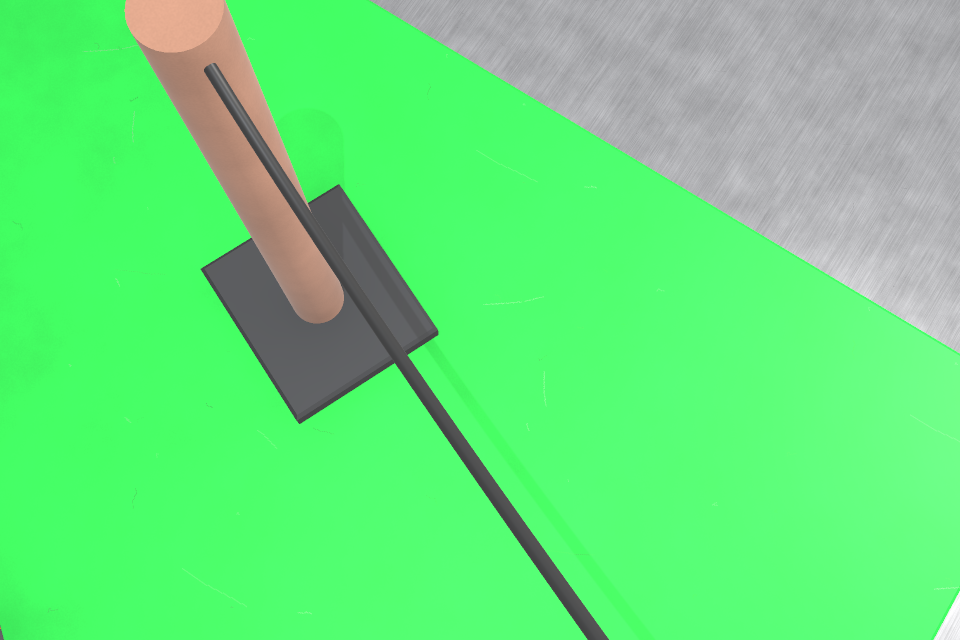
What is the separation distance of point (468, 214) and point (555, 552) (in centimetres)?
19.2

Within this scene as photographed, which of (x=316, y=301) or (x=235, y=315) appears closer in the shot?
(x=316, y=301)

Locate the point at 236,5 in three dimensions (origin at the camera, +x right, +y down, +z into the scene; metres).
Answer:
(-0.144, -0.186, 0.691)

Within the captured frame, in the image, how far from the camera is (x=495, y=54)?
1.572m

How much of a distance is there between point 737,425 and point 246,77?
14.24 inches

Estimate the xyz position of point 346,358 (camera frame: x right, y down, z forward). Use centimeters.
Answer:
(-7.1, 2.0, 62.3)

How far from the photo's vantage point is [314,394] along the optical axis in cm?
61.8

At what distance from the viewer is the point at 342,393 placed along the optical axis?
62.5cm

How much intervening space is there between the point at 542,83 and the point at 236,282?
3.272ft

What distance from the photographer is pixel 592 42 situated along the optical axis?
5.173 feet

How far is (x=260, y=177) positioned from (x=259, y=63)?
27.7 cm

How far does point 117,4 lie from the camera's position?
69.2 centimetres

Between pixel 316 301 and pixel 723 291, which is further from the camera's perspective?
pixel 723 291

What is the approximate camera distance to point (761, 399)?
63.3 centimetres

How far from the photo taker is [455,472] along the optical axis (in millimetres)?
623

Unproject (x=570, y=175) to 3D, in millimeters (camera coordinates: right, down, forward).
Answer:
(51, -82, 665)

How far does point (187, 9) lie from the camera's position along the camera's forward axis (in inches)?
13.10

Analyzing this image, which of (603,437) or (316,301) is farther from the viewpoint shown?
(603,437)

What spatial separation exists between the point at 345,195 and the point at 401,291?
2.52 inches

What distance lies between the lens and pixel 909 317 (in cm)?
148.2

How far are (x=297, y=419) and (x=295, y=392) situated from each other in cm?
1.4
